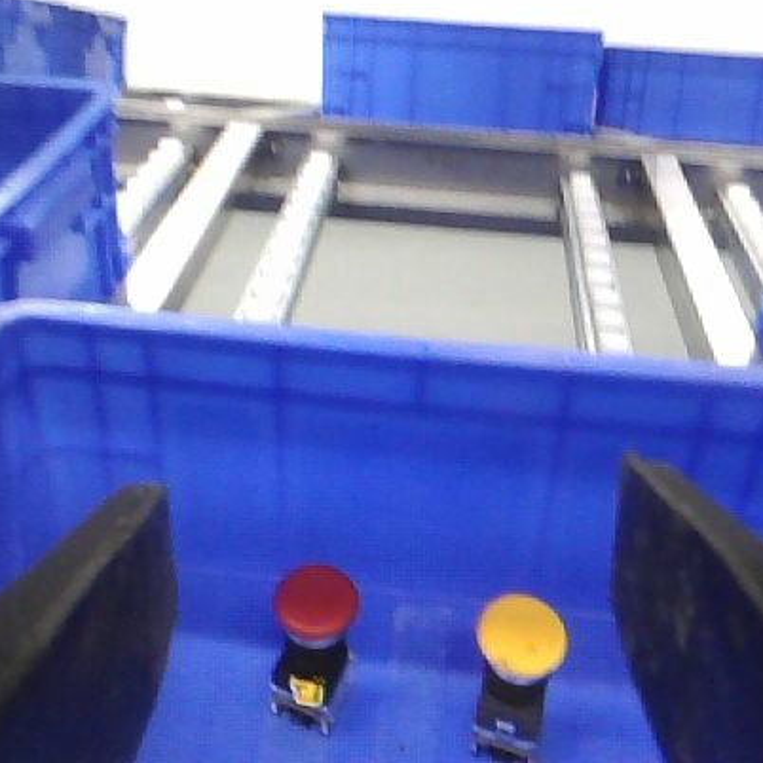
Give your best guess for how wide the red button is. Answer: 3.7 cm
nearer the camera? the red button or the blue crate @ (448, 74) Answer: the red button
